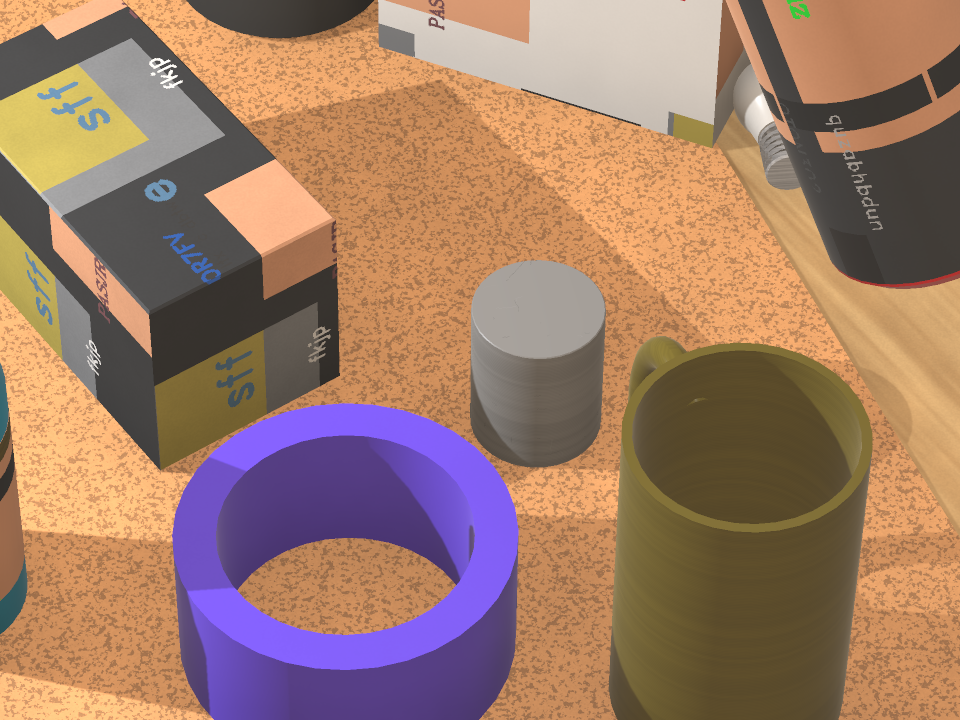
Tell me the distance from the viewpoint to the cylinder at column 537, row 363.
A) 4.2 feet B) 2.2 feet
A
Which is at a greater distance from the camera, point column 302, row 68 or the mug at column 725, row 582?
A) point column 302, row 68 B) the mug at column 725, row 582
A
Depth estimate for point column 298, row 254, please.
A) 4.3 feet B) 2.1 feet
A
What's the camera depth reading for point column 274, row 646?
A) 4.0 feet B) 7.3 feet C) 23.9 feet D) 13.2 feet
A
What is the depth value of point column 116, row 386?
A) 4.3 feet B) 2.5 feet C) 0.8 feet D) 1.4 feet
A
